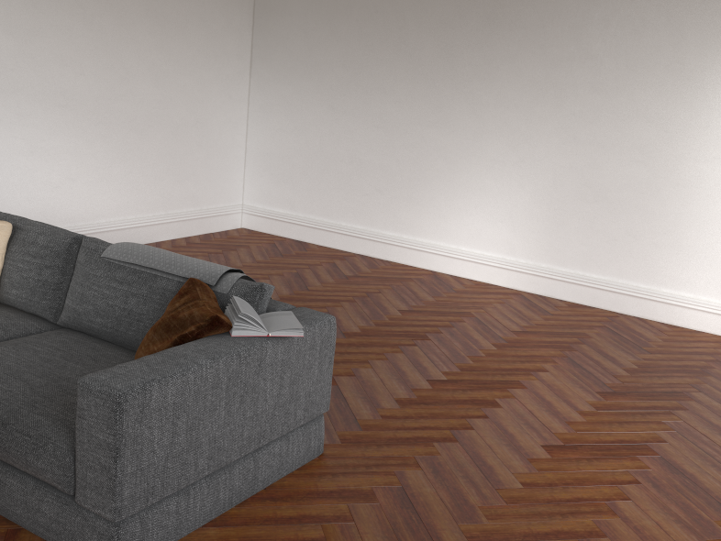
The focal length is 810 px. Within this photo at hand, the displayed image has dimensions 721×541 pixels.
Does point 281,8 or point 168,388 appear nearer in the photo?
point 168,388

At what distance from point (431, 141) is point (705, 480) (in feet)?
13.7

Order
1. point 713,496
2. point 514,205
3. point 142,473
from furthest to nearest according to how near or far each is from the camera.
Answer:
point 514,205 > point 713,496 > point 142,473

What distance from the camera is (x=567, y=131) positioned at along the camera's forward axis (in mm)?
6584

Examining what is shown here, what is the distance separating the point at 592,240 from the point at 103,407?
4.96 m

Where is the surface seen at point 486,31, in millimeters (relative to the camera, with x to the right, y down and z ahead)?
(1032, -1955, 6810)

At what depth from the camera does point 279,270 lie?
22.3ft

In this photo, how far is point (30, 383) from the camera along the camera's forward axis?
10.0 ft

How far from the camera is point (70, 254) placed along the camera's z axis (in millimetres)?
3852

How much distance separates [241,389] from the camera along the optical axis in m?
2.97

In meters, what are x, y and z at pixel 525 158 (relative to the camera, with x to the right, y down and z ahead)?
(1.35, -0.92, 6.79)

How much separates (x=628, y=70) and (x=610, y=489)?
12.5ft

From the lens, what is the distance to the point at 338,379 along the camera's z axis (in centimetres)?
450

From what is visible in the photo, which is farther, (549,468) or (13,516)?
(549,468)

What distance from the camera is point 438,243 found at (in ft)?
24.0

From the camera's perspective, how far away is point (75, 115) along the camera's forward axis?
6.41 metres

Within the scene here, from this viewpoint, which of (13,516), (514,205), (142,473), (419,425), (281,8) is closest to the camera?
(142,473)

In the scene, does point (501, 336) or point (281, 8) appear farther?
point (281, 8)

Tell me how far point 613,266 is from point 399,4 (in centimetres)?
289

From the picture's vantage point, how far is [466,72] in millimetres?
6950

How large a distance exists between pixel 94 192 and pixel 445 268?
308cm

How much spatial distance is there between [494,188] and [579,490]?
3.84m

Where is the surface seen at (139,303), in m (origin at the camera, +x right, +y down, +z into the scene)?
(-0.96, 0.14, 3.53)
